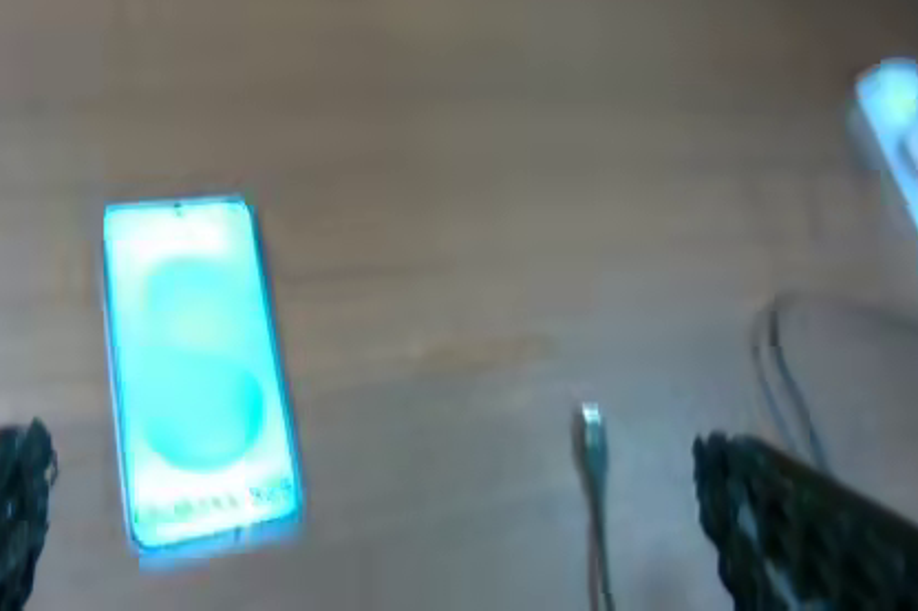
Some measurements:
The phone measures 7.0 centimeters across.
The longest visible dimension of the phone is 15.2 centimeters.
